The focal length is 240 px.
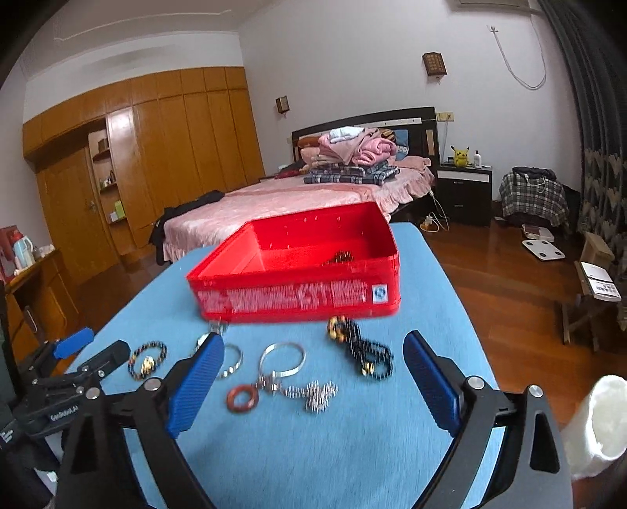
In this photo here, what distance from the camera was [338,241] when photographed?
44.1cm

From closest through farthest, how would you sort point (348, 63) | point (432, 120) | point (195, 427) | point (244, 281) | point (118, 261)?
point (195, 427)
point (244, 281)
point (432, 120)
point (348, 63)
point (118, 261)

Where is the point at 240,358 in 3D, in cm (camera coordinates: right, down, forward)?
(-7.2, 9.0, 21.8)

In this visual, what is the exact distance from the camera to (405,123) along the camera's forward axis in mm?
1911

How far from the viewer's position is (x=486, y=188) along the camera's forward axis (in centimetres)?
141.9

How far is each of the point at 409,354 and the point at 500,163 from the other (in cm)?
235.0

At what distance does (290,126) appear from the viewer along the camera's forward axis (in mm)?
2923

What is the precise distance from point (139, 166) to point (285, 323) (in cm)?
322.5

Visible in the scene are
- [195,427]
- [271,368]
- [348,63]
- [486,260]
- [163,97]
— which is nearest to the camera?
[195,427]

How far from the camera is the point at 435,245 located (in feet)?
4.820

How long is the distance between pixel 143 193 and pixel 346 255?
3.144 meters

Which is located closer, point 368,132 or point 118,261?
point 368,132

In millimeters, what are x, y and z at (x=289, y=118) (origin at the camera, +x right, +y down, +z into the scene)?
(-334, -2056, 2866)

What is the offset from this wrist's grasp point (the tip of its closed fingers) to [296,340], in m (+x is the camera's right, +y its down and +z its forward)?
(-0.018, 0.038, 0.105)

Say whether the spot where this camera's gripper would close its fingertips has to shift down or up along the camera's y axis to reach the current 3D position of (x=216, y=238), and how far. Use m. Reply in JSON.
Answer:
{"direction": "up", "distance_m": 0.149}

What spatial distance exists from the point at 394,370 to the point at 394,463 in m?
0.082

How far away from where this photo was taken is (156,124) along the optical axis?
2235 millimetres

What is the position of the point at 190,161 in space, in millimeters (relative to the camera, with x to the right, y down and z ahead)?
(-1688, -1456, 2769)

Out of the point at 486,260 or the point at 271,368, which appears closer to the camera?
the point at 271,368

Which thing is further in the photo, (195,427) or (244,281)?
(244,281)

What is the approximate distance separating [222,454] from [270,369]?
0.093 metres

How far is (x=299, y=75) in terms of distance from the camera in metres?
2.387

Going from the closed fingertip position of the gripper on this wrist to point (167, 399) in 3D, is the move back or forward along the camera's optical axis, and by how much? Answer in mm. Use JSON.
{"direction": "back", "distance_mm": 68}

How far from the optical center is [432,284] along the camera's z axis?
27.2 centimetres

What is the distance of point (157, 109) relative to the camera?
215.6 cm

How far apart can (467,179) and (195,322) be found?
6.452ft

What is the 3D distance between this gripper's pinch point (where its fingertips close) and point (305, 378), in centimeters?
8.6
